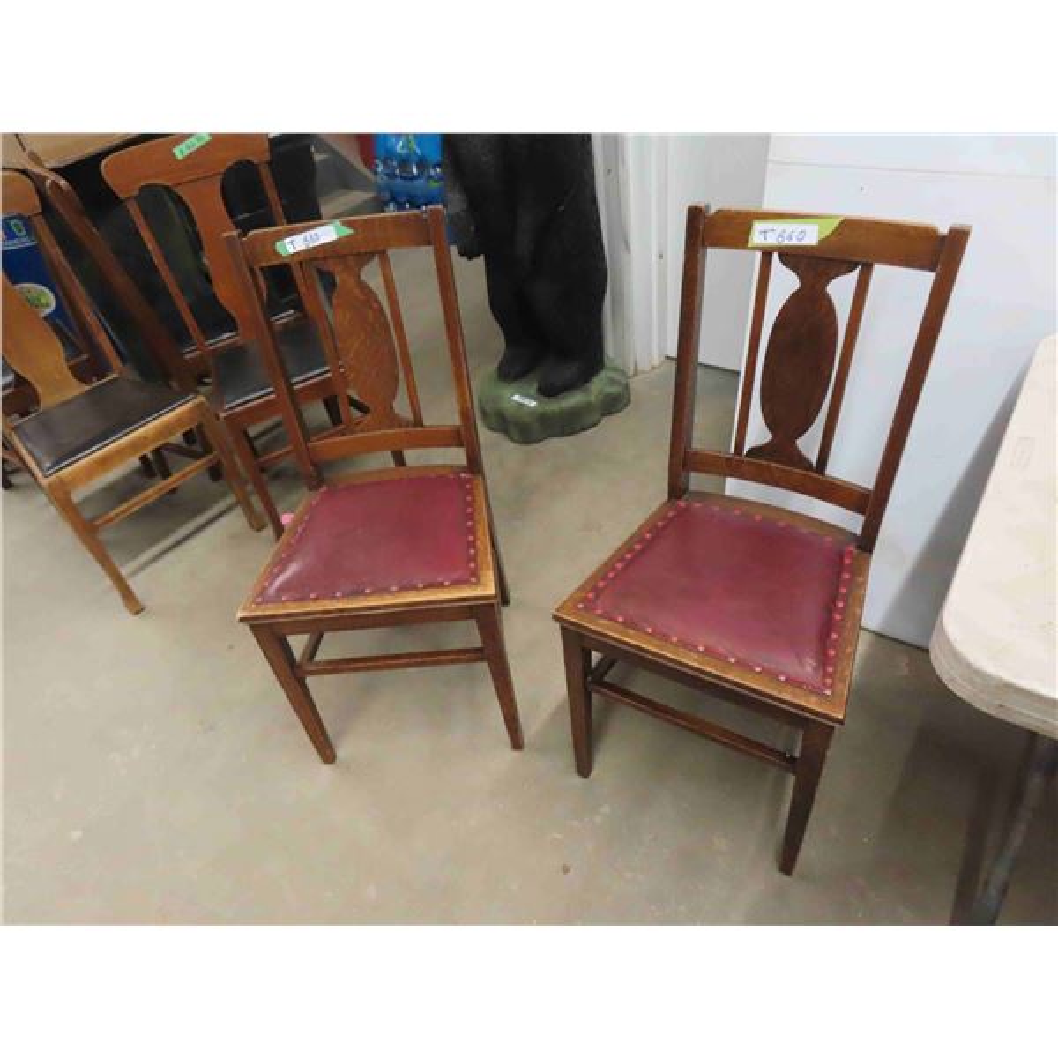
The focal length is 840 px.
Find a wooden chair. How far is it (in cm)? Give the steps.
Location: (745, 551)
Edges: (692, 730), (850, 217)
Apparent size = sqrt((850 - 692)^2 + (730 - 217)^2) = 537 px
True size ≈ 84.7 cm
Distance = focal length * true size / apparent size = 840 * 84.7 / 537 = 132.5 cm
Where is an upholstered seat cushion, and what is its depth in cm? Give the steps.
Location: (736, 588)
Edges: (605, 566), (845, 609)
Apparent size = sqrt((845 - 605)^2 + (609 - 566)^2) = 244 px
True size ≈ 38.8 cm
Distance = focal length * true size / apparent size = 840 * 38.8 / 244 = 133.6 cm
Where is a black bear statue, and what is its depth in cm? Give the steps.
Location: (533, 249)
Edges: (505, 136), (570, 388)
Apparent size = sqrt((570 - 505)^2 + (388 - 136)^2) = 260 px
True size ≈ 67.7 cm
Distance = focal length * true size / apparent size = 840 * 67.7 / 260 = 218.7 cm
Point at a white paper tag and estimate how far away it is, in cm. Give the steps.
Location: (311, 238)
Edges: (275, 249), (348, 228)
Apparent size = sqrt((348 - 275)^2 + (249 - 228)^2) = 76 px
True size ≈ 12.8 cm
Distance = focal length * true size / apparent size = 840 * 12.8 / 76 = 141.5 cm
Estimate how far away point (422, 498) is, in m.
1.584
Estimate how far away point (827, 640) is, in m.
1.246
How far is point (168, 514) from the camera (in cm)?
243.7
